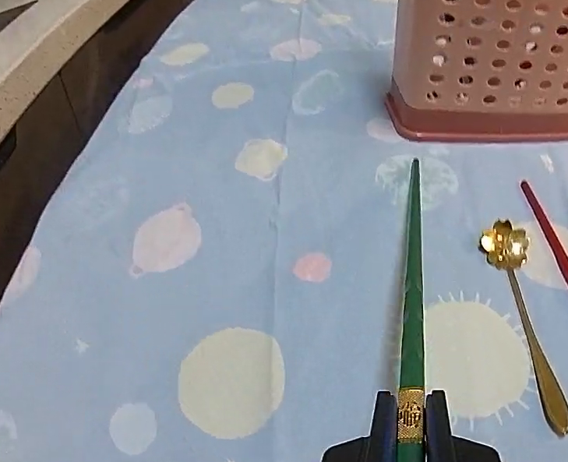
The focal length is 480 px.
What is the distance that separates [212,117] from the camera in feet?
1.150

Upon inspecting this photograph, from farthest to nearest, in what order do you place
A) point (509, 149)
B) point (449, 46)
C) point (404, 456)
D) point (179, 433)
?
1. point (509, 149)
2. point (449, 46)
3. point (179, 433)
4. point (404, 456)

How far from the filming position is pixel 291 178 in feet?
0.968

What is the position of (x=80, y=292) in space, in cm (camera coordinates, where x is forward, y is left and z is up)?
(25.6, 11.8, -3.1)

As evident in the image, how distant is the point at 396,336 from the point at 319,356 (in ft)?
0.124

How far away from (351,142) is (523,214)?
0.122 metres

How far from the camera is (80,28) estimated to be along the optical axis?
17.69 inches

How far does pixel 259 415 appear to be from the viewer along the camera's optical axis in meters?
0.198

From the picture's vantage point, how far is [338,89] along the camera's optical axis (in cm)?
36.1

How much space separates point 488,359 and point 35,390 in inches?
9.04

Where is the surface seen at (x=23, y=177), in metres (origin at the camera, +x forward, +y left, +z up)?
(0.396, 0.245, 0.054)

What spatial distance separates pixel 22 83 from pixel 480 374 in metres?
0.418

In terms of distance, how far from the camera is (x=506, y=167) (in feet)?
0.943

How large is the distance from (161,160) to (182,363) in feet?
0.505

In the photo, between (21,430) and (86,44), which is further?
(86,44)

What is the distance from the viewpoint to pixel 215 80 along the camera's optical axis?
1.273ft

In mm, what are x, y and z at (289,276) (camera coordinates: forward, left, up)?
(245, -3, -23)

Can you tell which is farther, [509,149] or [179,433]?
[509,149]

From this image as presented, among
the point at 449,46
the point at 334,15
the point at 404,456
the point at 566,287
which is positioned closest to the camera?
the point at 404,456

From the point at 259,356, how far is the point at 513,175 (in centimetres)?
19.5

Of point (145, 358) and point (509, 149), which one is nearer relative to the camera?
point (145, 358)

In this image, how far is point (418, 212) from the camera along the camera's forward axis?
0.258 metres

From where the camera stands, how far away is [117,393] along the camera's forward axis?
0.696 feet
